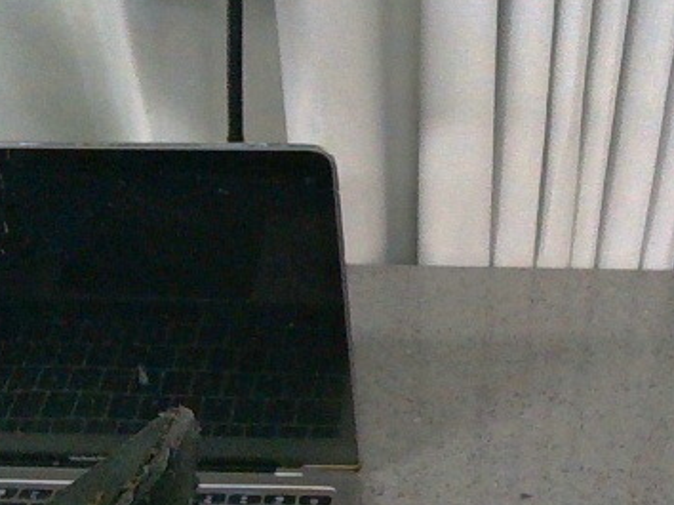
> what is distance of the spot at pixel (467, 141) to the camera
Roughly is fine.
That's 56 cm.
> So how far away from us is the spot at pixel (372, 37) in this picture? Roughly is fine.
That's 55 cm.
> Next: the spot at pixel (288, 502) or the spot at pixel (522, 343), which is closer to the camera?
It's the spot at pixel (288, 502).
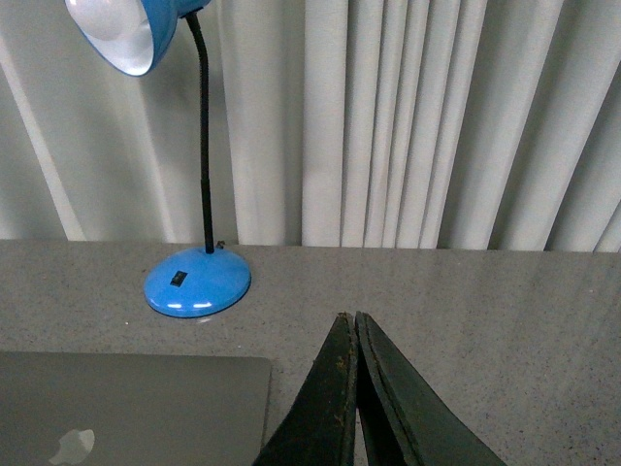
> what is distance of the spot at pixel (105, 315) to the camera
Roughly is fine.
That's 47 cm.
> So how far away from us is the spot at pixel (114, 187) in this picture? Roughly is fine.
That's 61 cm.
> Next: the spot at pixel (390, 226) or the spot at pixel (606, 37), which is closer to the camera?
It's the spot at pixel (606, 37).
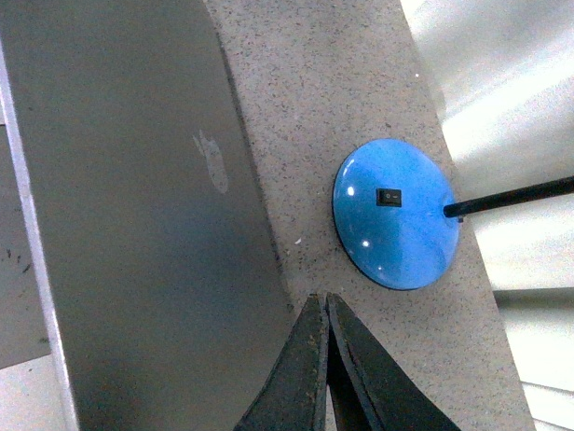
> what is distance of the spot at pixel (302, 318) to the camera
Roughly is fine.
That's 8 cm.
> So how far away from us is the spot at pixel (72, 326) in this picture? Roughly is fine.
That's 8 cm.
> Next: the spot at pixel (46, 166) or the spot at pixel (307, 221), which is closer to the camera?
It's the spot at pixel (46, 166).
